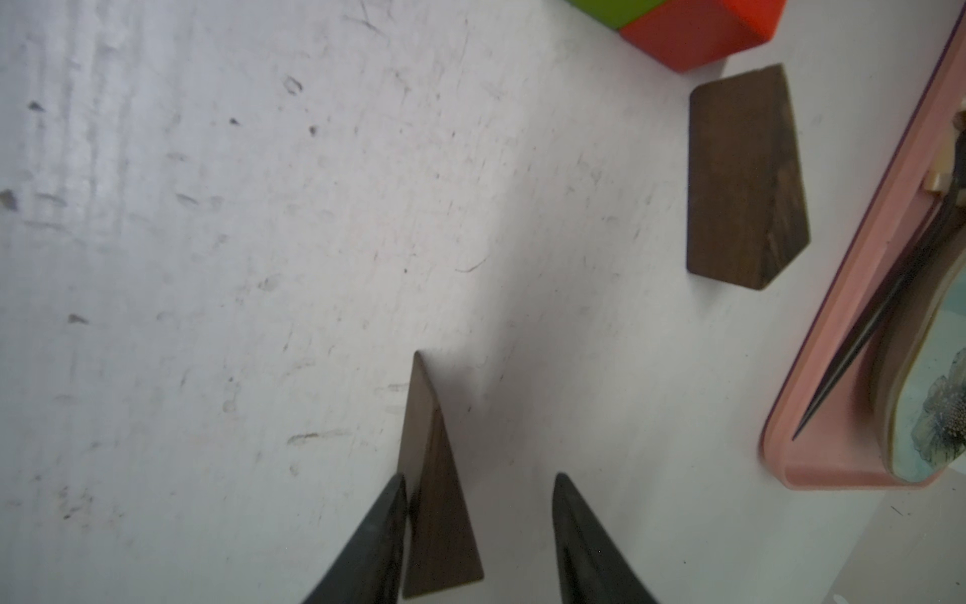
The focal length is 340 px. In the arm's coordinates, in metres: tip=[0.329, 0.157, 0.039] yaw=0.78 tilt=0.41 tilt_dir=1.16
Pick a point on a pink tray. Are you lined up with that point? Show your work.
Pink tray: at (833, 458)
Where the gripper would land: (451, 424)
Offset right in the picture: about 0.264 m
Offset up in the picture: about -0.087 m
Picture right, in the arm's axes = (cos(yaw), sin(yaw)) = (cos(0.78), sin(0.78)) = (0.711, 0.703)
Picture up, in the arm's axes = (-sin(yaw), cos(yaw)) = (-0.703, 0.711)
Move = offset right * picture right + offset up * picture up = 0.264 * (0.711, 0.703) + (-0.087) * (-0.703, 0.711) = (0.249, 0.124) m
Goal = tip + move = (0.329, 0.157) + (0.249, 0.124) = (0.578, 0.281) m
Distance to move = sqrt(0.249^2 + 0.124^2) = 0.278 m
Lined up (within 0.02 m)? 0.278 >= 0.02, so no
